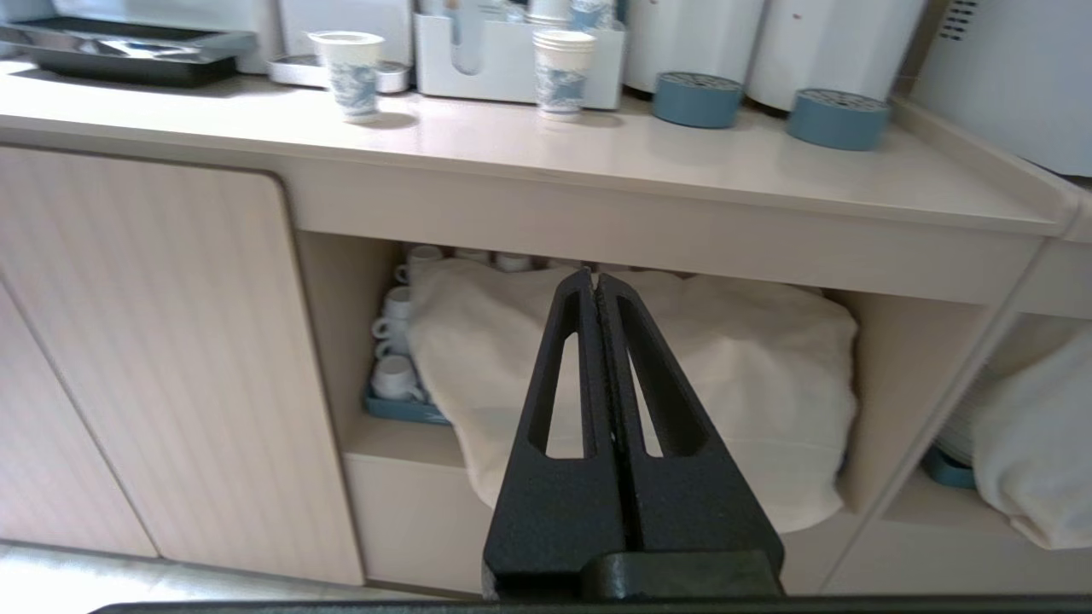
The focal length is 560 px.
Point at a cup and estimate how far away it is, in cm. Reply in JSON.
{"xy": [563, 48], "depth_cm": 67.1}
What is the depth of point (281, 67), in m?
0.767
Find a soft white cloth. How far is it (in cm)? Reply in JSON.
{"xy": [760, 335], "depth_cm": 83.2}
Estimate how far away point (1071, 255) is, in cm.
56.7
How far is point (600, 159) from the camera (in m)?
0.607
